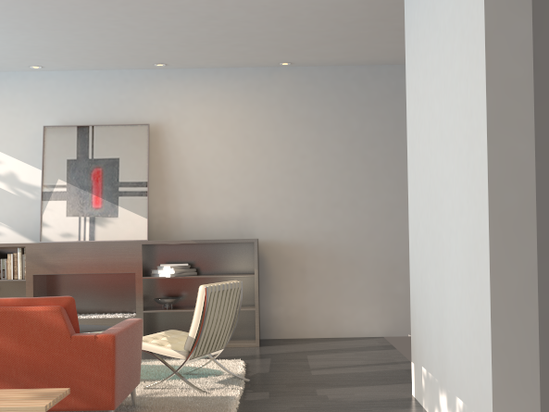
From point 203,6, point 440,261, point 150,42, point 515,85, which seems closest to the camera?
point 515,85

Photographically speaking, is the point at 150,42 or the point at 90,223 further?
the point at 90,223

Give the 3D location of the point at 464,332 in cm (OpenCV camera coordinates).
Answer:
(99, 66, 428)

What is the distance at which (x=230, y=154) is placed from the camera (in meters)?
9.53

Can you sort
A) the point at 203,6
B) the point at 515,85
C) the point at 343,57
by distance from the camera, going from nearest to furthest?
1. the point at 515,85
2. the point at 203,6
3. the point at 343,57

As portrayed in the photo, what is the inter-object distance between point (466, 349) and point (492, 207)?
876mm

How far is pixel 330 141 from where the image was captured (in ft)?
31.3

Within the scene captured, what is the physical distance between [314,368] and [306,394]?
1196 millimetres

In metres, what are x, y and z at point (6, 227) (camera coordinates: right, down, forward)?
(-3.10, 0.25, 9.50)

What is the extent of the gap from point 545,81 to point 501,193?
4.53ft

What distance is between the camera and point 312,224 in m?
9.50

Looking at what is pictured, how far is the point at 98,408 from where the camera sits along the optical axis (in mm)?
4716

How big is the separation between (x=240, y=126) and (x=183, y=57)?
3.47 feet

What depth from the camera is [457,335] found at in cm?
443

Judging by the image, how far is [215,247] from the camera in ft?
30.6

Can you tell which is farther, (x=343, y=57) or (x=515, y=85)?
(x=343, y=57)

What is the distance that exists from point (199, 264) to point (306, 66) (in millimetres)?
2599

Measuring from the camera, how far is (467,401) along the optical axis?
421 cm

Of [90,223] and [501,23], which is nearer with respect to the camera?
[501,23]

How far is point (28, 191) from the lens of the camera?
9.51m

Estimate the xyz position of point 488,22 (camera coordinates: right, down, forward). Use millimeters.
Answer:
(983, -842, 3802)

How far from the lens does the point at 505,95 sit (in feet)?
12.4

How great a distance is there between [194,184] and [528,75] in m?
6.10
